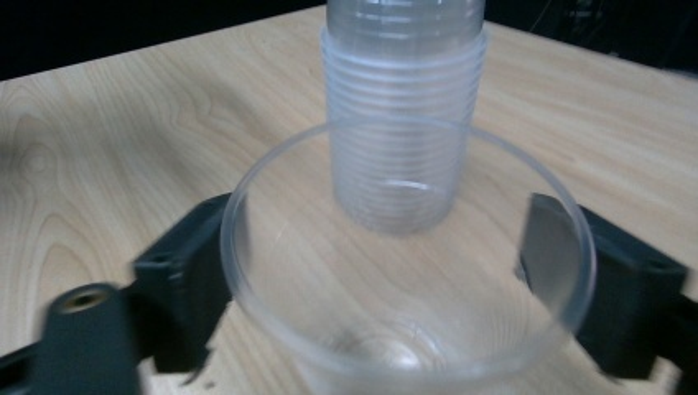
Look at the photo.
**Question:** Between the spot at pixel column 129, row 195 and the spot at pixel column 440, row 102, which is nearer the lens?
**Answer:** spot at pixel column 440, row 102

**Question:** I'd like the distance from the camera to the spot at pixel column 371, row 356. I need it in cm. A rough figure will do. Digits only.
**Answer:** 14

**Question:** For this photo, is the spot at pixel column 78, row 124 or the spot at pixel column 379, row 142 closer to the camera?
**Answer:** spot at pixel column 379, row 142

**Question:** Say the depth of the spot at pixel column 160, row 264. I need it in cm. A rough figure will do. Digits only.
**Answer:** 6

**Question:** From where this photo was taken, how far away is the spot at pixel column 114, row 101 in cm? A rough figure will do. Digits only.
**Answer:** 31

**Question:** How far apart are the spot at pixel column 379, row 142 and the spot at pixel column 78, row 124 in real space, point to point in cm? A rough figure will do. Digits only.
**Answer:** 27

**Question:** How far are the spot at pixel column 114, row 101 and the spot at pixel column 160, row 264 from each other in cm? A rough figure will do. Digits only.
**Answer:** 32

